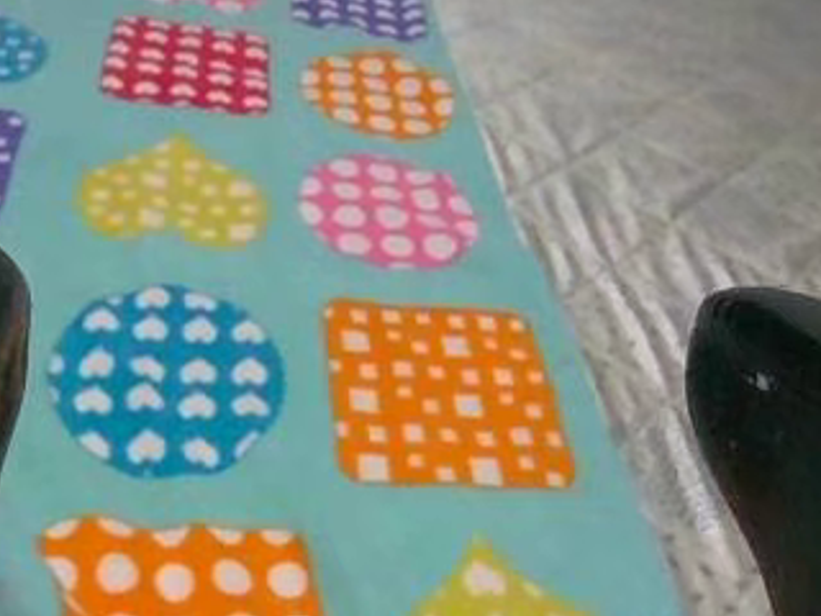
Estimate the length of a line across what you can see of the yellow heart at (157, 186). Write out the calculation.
Actual span ≈ 12.0 cm
Endpoints: (86, 179), (265, 198)
Span in the image = √((265 − 86)² + (198 − 179)²) = 180 px
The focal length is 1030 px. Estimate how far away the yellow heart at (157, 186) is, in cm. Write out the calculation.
Depth = focal length × actual span ÷ span in the image = 1030 × 12.0 ÷ 180 = 68.7 cm
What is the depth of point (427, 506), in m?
0.526
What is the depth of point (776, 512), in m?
0.085
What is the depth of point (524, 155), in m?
0.819
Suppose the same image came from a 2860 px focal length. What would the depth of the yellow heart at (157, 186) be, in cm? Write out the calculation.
Depth = focal length × actual span ÷ span in the image = 2860 × 12.0 ÷ 180 = 190.7 cm
